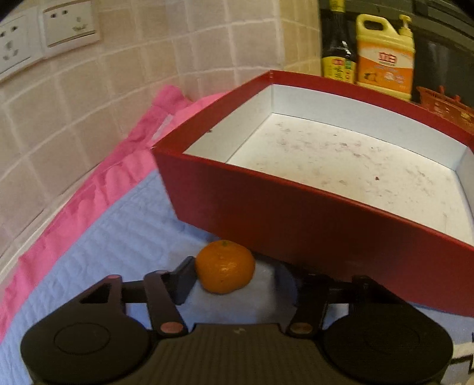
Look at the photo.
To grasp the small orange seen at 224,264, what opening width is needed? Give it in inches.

Best guess: 1.5 inches.

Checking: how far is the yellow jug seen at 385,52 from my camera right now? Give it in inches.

That's 12.5 inches.

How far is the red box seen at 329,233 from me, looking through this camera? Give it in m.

0.094 meters or so.

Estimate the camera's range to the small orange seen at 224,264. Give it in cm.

13.2 centimeters.

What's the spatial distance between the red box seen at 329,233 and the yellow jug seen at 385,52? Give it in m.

Estimated: 0.511 meters.

